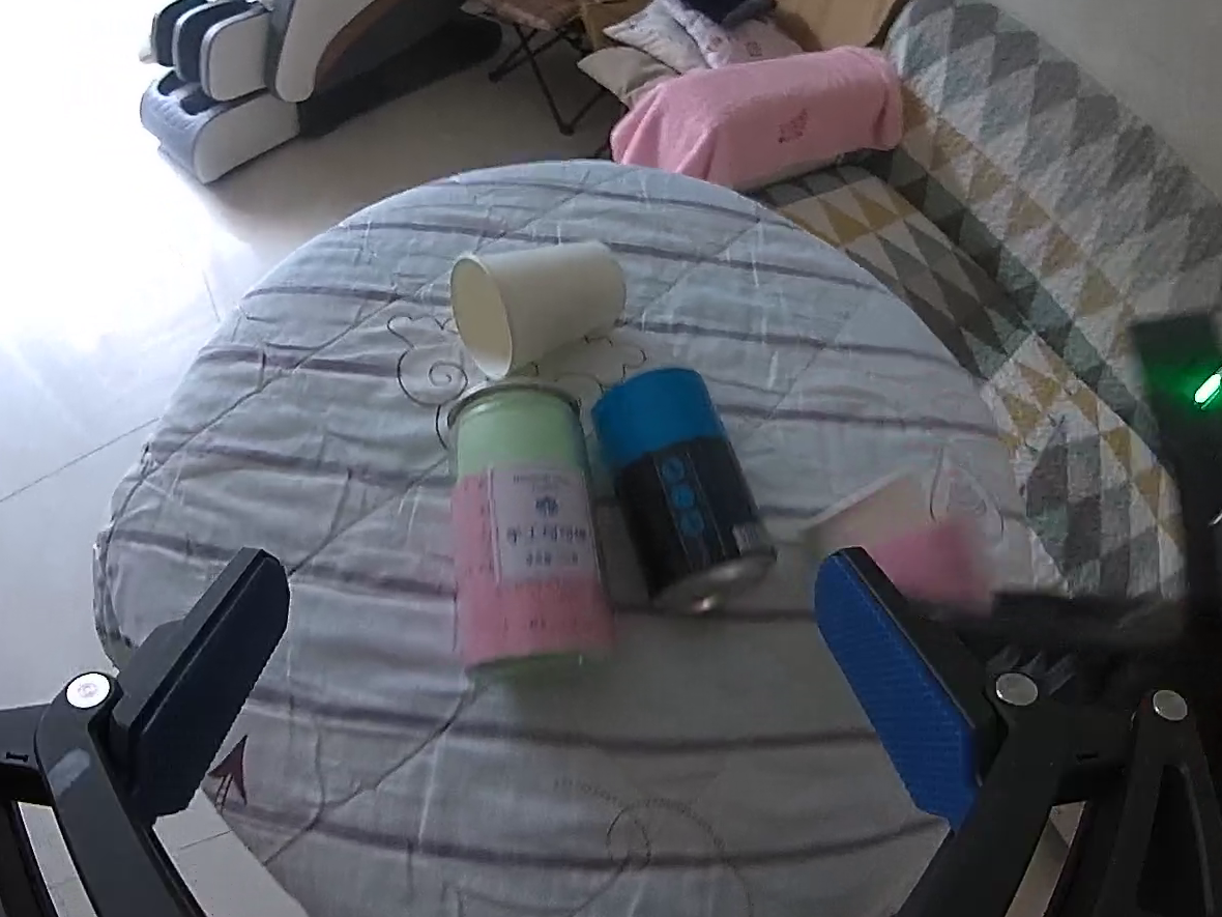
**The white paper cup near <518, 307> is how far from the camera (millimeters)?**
It's about 336 mm away.

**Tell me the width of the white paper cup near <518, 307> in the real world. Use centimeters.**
Probably around 5.9 cm.

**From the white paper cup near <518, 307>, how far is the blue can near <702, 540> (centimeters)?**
About 15.2 cm apart.

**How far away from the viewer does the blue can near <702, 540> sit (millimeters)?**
269 mm.

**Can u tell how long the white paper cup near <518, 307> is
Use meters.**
It comes to about 0.102 m.

